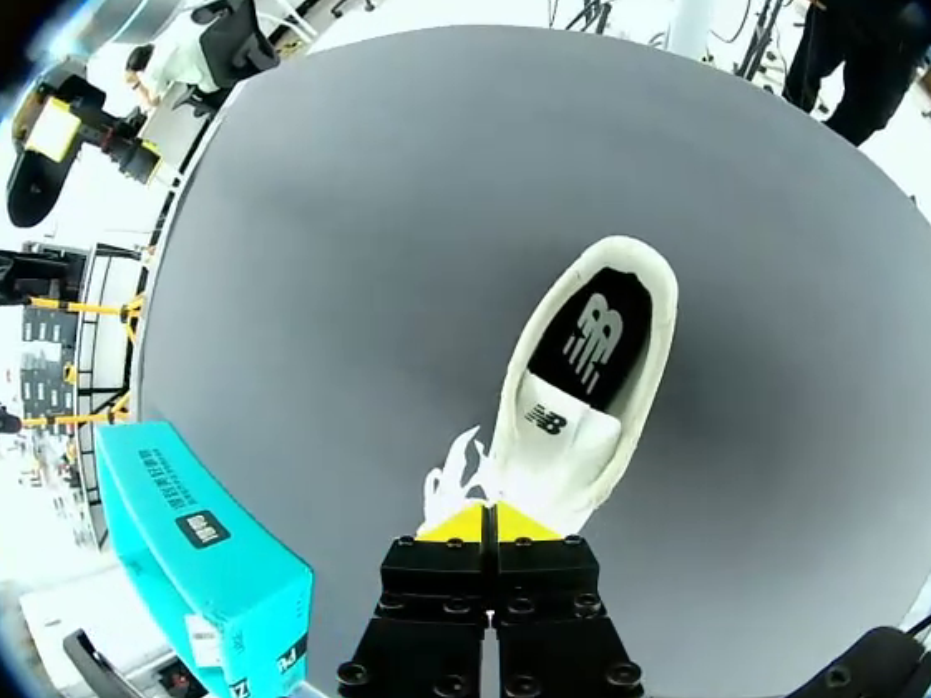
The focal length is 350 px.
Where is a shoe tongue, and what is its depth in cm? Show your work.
Position in the image: (566, 440)
Opposite edges: (517, 418), (606, 462)
Span in pixels = sqrt((606 - 517)^2 + (462 - 418)^2) = 99 px
Real span ≈ 4.8 cm
Depth = focal length * real span / span in pixels = 350 * 4.8 / 99 = 17.0 cm
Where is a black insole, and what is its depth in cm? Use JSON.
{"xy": [588, 352], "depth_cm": 21.8}
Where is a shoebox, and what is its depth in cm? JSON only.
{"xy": [259, 617], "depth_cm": 22.3}
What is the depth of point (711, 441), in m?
0.228
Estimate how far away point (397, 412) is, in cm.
29.0
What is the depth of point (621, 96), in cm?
24.5
